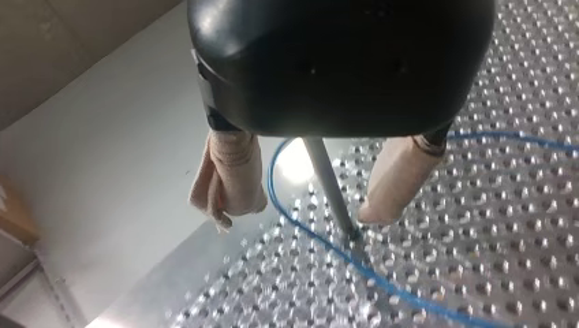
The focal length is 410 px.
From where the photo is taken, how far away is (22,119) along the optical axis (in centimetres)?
208.0

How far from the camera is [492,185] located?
0.31 metres

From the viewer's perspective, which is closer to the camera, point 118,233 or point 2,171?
point 118,233

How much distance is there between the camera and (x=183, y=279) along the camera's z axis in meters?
0.34

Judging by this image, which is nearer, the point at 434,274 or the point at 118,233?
the point at 434,274

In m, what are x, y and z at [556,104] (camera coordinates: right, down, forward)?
(0.215, -0.059, 0.341)

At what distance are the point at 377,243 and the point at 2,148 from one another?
86.33 inches

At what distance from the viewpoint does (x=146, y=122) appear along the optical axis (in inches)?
68.17

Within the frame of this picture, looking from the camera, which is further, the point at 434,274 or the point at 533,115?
the point at 533,115

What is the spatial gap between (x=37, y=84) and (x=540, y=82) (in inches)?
92.05

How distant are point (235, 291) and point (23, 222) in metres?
1.40

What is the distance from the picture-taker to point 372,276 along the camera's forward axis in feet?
0.96

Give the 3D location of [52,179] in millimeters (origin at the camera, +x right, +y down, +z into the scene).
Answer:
(-968, 11, 1669)

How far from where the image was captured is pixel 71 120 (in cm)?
192.4

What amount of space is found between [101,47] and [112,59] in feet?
0.35

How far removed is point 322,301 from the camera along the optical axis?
294 millimetres

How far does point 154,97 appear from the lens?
1836 mm

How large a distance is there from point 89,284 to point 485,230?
1.28 m

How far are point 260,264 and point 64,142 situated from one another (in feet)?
5.89

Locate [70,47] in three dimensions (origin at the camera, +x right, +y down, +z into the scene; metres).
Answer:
(-1.143, -0.662, 2.126)

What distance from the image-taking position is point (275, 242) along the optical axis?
0.34 meters

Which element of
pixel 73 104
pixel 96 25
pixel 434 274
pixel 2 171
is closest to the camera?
pixel 434 274

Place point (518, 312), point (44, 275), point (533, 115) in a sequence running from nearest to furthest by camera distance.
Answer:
point (518, 312)
point (533, 115)
point (44, 275)
